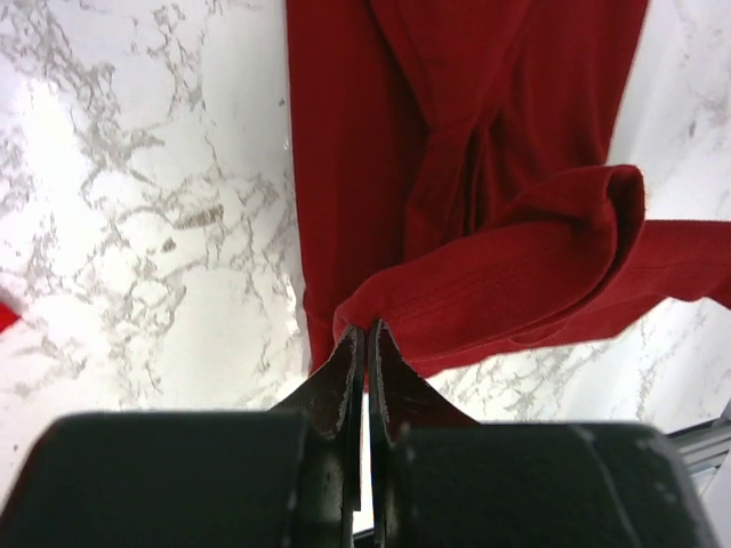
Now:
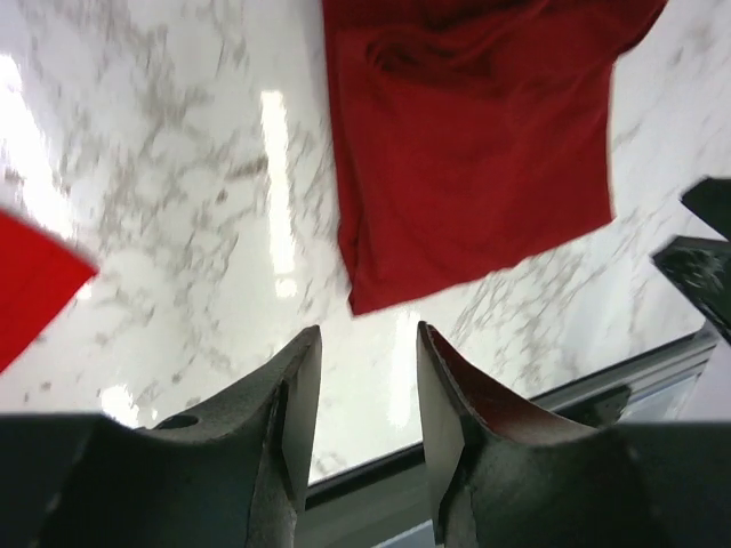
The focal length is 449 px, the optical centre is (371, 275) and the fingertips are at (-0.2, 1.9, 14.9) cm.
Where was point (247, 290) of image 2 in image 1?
[195, 346]
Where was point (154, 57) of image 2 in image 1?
[97, 96]
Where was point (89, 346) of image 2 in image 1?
[7, 397]
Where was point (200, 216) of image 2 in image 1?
[143, 264]
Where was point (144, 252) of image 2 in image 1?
[77, 300]
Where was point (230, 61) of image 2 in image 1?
[183, 104]
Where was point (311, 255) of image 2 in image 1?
[269, 313]
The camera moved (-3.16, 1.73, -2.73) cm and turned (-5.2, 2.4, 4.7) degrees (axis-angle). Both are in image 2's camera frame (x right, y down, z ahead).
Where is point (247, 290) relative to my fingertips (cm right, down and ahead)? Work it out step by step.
In image 1: (195, 346)
Lens distortion: small
Without the rotation = (195, 346) rotated by (5.2, -2.4, -4.7) degrees = (180, 321)
Parallax in x = 180 - 247 = -67 px
Pixels from centre = 180 - 371 = -191 px
Depth = (focal length * move right - pixels from centre * move ahead) / parallax = (449 * (-3.16) - (-191) * (-2.73)) / (-67) = (-1418.84 - 521.43) / (-67) = -1940.27 / (-67) = 29.0 cm
Right of the camera = (x - centre x) * depth / focal length = (247 - 371) * 29.0 / 449 = -8.0 cm
Down from the camera = (y - centre y) * depth / focal length = (290 - 275) * 29.0 / 449 = 1.0 cm
Offset = (right, down, depth) - fingertips = (-8.0, 1.0, 29.0) - (-0.2, 1.9, 14.9) = (-7.8, -0.9, 14.1) cm
Is that point where the fingertips would close? no
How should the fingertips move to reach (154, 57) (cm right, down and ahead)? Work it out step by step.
In image 1: (97, 96)
Lens distortion: small
Without the rotation = (97, 96) rotated by (5.2, -2.4, -4.7) degrees = (42, 67)
Parallax in x = 42 - 154 = -112 px
Pixels from centre = 42 - 371 = -329 px
Depth = (focal length * move right - pixels from centre * move ahead) / parallax = (449 * (-3.16) - (-329) * (-2.73)) / (-112) = (-1418.84 - 898.17) / (-112) = -2317.01 / (-112) = 20.7 cm
Right of the camera ~ -10.1 cm
Down from the camera ~ -10.2 cm
Offset = (right, down, depth) - fingertips = (-10.1, -10.2, 20.7) - (-0.2, 1.9, 14.9) = (-9.9, -12.1, 5.8) cm
Is that point where the fingertips would close? no
